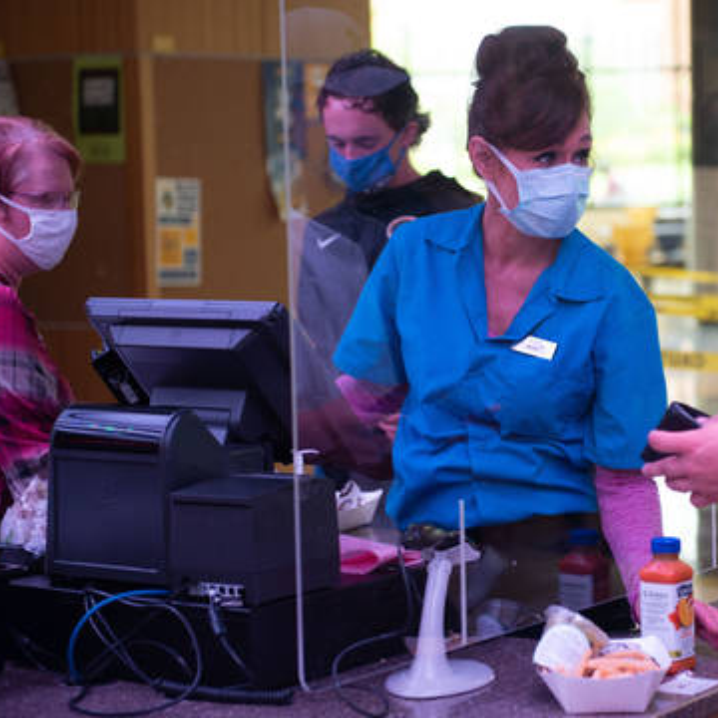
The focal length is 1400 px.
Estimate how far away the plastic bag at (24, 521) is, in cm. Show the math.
Edge pixels: (37, 475), (34, 556)
Real size ≈ 13.5 cm
Apparent size = sqrt((37 - 34)^2 + (556 - 475)^2) = 81 px
Distance from the camera = focal length * real size / apparent size = 1400 * 13.5 / 81 = 233.3 cm
